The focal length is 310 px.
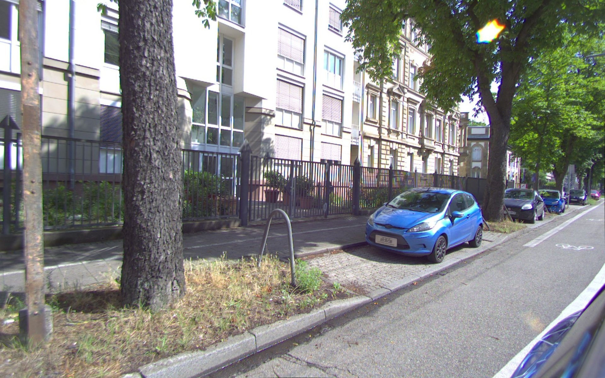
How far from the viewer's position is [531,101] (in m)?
18.6

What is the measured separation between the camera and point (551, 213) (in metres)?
17.3

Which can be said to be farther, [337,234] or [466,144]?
[466,144]

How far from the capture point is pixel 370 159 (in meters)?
24.1

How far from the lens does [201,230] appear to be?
25.8ft

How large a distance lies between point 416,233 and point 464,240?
1931 millimetres

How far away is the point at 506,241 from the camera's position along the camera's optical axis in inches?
357

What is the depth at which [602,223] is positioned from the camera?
1377 centimetres

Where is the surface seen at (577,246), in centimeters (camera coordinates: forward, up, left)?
(821, -154, -731)

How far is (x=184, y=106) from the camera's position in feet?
10.8

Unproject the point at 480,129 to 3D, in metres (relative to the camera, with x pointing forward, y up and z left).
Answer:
(44.06, 7.60, -25.67)

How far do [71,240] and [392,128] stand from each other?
23.3m

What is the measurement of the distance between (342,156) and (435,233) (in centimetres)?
1528

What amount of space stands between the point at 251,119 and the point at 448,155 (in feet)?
81.9

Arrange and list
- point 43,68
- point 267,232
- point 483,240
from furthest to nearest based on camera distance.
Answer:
point 483,240 > point 267,232 > point 43,68

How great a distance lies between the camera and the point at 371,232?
6847mm

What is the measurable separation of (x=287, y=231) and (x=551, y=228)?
10.6 metres

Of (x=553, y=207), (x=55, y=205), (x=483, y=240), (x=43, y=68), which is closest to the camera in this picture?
(x=43, y=68)

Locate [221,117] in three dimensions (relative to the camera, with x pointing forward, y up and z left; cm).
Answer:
(1544, 325, 383)

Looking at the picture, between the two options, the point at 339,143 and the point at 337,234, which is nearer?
the point at 337,234

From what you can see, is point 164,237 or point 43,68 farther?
point 164,237

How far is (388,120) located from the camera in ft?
82.1

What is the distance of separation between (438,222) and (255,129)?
38.7 feet
